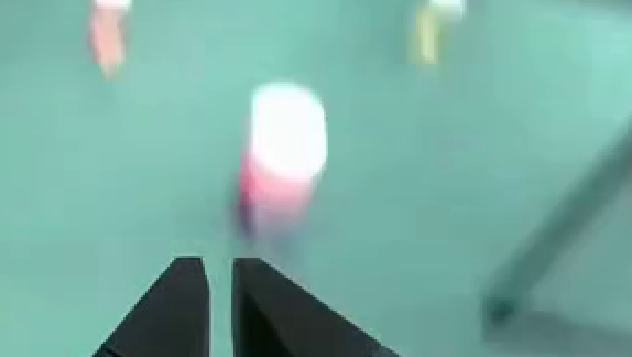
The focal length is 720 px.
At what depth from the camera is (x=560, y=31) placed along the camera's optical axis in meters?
0.60

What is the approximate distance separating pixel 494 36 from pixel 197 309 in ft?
1.72

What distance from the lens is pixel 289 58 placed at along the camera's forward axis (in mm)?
508

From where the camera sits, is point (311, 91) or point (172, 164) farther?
point (311, 91)

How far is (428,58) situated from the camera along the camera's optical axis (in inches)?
21.28

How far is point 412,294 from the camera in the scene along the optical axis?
40.5cm

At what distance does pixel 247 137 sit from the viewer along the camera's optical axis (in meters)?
0.45

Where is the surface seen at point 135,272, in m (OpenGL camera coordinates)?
(-0.094, -0.049, -0.367)

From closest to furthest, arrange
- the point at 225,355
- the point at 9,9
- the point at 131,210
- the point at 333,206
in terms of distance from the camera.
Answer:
the point at 225,355 < the point at 131,210 < the point at 333,206 < the point at 9,9

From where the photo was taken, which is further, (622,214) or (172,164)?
(622,214)

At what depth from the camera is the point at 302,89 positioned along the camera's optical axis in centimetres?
49.0

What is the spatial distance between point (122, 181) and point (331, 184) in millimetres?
125

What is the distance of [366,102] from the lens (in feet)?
1.63

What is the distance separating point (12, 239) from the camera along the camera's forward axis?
358 mm

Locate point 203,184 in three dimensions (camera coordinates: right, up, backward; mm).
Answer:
(-66, -3, -417)

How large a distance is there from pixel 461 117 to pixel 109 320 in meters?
0.28

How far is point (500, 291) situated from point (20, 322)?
0.844 ft
